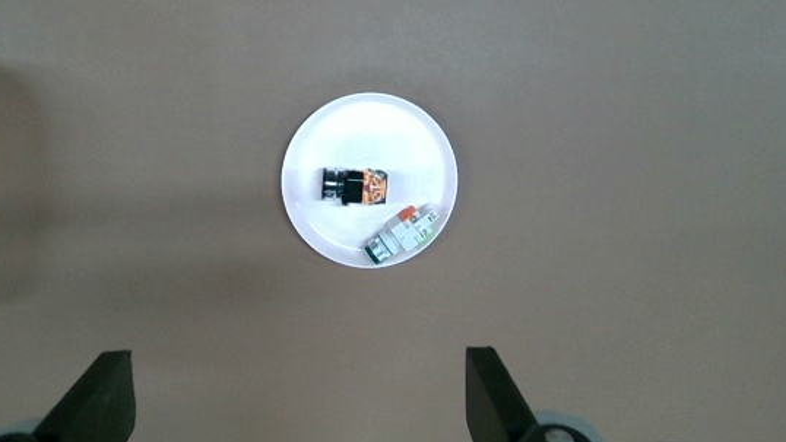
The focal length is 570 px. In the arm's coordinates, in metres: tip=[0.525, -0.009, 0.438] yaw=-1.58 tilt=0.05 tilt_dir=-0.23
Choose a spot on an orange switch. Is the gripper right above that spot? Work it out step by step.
Orange switch: pixel (351, 188)
Spot straight below the gripper: (317, 184)
Error right in the picture ≈ 0.034 m
Error up in the picture ≈ -0.003 m
Picture right, in the arm's axes = (cos(yaw), sin(yaw)) = (cos(-1.58), sin(-1.58)) = (-0.009, -1.000)
Picture up, in the arm's axes = (-sin(yaw), cos(yaw)) = (1.000, -0.009)
Move = error right × picture right + error up × picture up = 0.034 × (-0.009, -1.000) + (-0.003) × (1.000, -0.009) = (-0.003, -0.034) m
Goal = tip + move = (0.525, -0.009) + (-0.003, -0.034) = (0.522, -0.043) m
Length of the move = √((-0.003)² + (-0.034)²) = 0.034 m
Lined up (within 0.02 m)? 0.034 ≥ 0.02, so no
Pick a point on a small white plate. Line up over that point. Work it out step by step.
Small white plate: pixel (370, 130)
Spot straight below the gripper: (317, 184)
Error right in the picture ≈ 0.056 m
Error up in the picture ≈ 0.056 m
Picture right, in the arm's axes = (cos(yaw), sin(yaw)) = (cos(-1.58), sin(-1.58)) = (-0.009, -1.000)
Picture up, in the arm's axes = (-sin(yaw), cos(yaw)) = (1.000, -0.009)
Move = error right × picture right + error up × picture up = 0.056 × (-0.009, -1.000) + 0.056 × (1.000, -0.009) = (0.055, -0.057) m
Goal = tip + move = (0.525, -0.009) + (0.055, -0.057) = (0.580, -0.066) m
Length of the move = √(0.055² + (-0.057)²) = 0.079 m
Lined up to begin with (within 0.02 m)? 0.079 ≥ 0.02, so no
